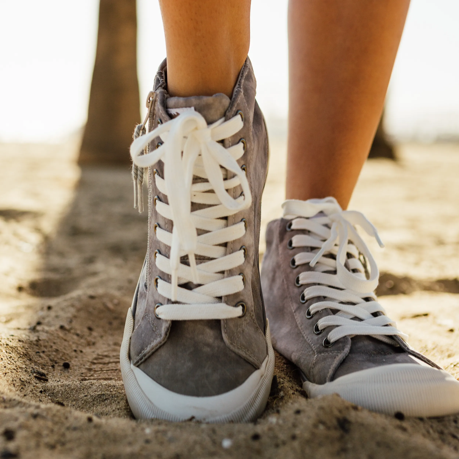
**40 mm wide hole, the white rubber toe cap at (188, 405) pass or not
True or false?**
false

**To pick up the frayed fabric tassel, how wide is it across? Answer in a sentence.**
The estimated width of the frayed fabric tassel is 8 mm.

**Camera-to-white shoelace at (180, 193) range? Answer in a sentence.**
Seen from the camera, the white shoelace at (180, 193) lies at a depth of 451 mm.

**Okay, and how long is the frayed fabric tassel? Answer in a sentence.**
In the real world, the longest dimension of the frayed fabric tassel is about 66 mm.

